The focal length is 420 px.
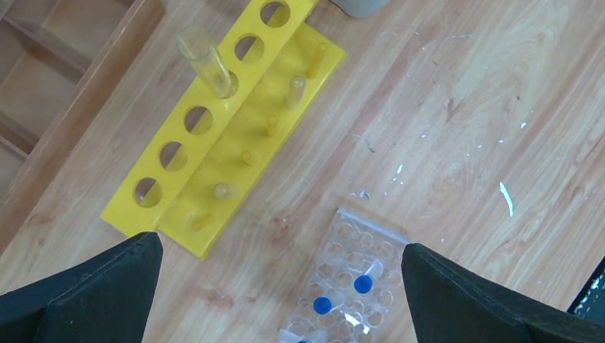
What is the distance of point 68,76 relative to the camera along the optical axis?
38.3 centimetres

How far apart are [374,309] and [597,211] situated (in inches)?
9.31

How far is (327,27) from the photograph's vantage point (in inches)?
15.94

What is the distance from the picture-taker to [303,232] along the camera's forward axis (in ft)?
1.298

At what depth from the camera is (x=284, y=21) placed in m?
0.313

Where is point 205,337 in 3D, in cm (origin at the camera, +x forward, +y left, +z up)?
(38.5, 9.2, -15.6)

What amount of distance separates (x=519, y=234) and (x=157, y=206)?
33.2 cm

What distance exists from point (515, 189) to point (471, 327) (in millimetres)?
357

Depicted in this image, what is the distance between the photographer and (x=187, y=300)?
386mm

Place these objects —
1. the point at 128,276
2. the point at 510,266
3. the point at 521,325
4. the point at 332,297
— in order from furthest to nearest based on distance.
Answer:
the point at 510,266, the point at 332,297, the point at 128,276, the point at 521,325

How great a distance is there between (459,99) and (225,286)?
11.13 inches

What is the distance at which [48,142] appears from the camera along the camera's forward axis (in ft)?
1.107

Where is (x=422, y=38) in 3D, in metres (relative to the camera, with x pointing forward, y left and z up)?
(0.411, -0.112, 0.125)

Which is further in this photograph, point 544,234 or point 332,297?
point 544,234

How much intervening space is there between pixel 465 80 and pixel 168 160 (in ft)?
0.928

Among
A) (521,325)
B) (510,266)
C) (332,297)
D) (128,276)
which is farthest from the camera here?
(510,266)

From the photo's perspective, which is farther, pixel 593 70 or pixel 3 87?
pixel 593 70

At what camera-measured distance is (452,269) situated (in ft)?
0.383

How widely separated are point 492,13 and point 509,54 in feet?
0.138

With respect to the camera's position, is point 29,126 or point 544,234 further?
point 544,234

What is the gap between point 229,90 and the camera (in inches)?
11.88

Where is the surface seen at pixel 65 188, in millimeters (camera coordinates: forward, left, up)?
(382, 222, -16)

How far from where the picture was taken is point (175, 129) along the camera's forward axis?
0.301m
